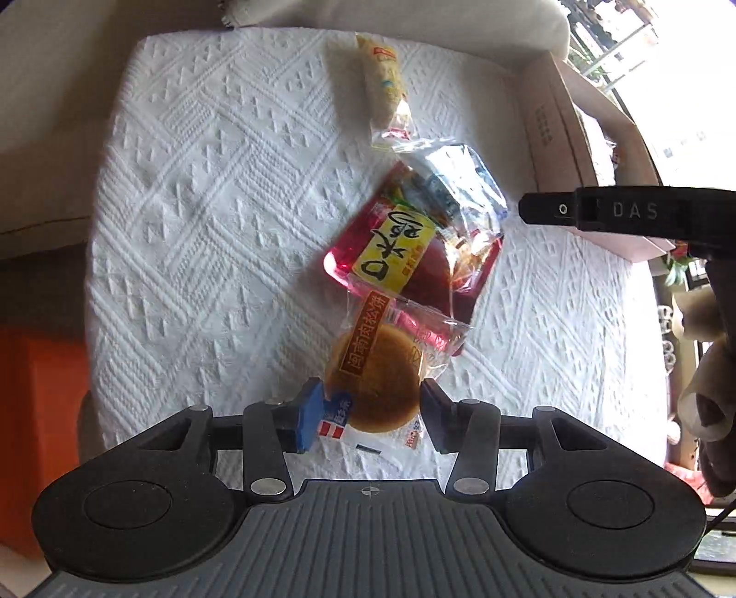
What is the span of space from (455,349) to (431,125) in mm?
190

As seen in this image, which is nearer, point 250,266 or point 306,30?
point 250,266

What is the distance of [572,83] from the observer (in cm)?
30.5

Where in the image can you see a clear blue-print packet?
(456,192)

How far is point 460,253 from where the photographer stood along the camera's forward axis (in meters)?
0.221

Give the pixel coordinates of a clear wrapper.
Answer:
[374, 381]

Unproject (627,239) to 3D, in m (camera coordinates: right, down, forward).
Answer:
(0.284, -0.073, 0.296)

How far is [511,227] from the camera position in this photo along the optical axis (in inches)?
10.62

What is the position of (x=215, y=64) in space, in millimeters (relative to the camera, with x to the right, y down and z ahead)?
(-120, -188, 200)

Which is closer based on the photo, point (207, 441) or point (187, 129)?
point (207, 441)

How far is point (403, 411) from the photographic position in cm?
14.0

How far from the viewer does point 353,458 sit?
188 mm

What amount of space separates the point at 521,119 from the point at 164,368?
400 mm

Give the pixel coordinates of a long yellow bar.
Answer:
(385, 88)

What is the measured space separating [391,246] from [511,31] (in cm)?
28.1

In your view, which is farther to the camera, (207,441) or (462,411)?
(462,411)

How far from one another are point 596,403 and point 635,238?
184 mm

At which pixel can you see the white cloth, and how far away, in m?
(207, 207), 0.183 m

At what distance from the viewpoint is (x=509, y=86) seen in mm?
322

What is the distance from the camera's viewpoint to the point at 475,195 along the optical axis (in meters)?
0.237

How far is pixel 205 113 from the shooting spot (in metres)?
0.192
